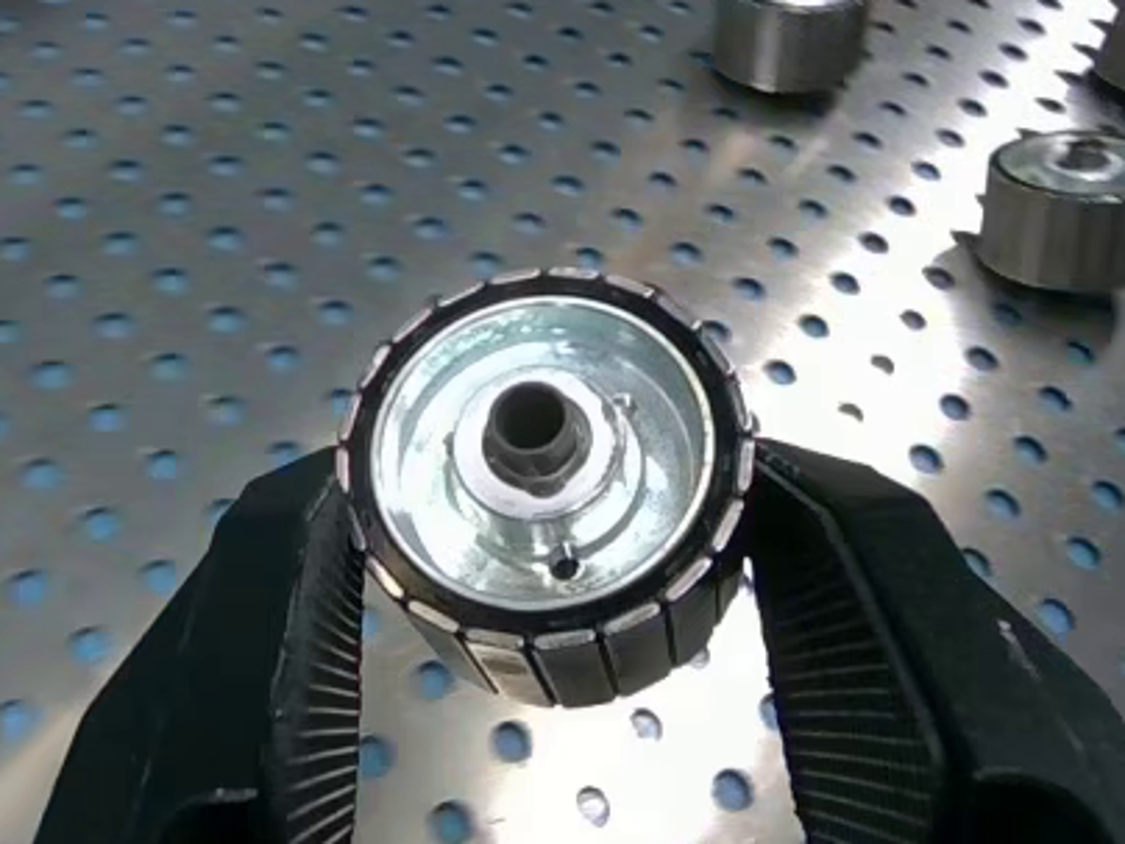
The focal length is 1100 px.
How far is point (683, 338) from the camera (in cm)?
10.3
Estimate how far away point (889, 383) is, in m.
0.235
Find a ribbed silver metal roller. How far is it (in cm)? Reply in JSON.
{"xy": [544, 447], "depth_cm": 9.5}
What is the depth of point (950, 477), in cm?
22.2
